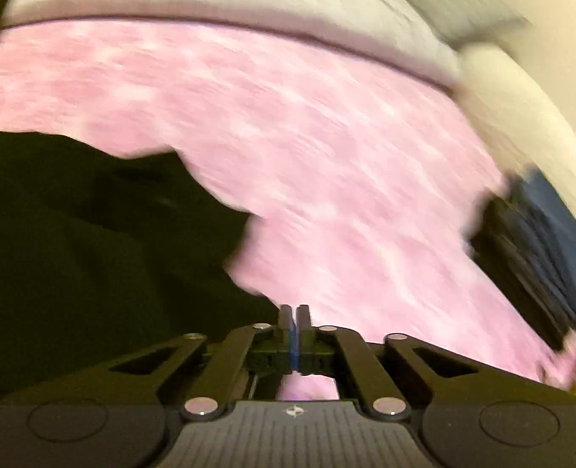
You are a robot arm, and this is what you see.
Please report the distance between the lens and the spot at column 351, row 51. Measure in cm. -> about 76.9 cm
What is the distance between the camera and the spot at column 552, row 251 (cm)? -> about 41.5 cm
Which is further off, the spot at column 297, row 190 or the spot at column 349, row 367? -> the spot at column 297, row 190
Determine the distance from the spot at column 297, row 190 to the spot at column 80, row 276. Measure in cm. -> about 29.6 cm
which one is more distant the spot at column 80, row 276 or the spot at column 125, row 186 -> the spot at column 125, row 186
depth from camera for the spot at column 389, row 442
Measure in cm. -> about 4.5 cm
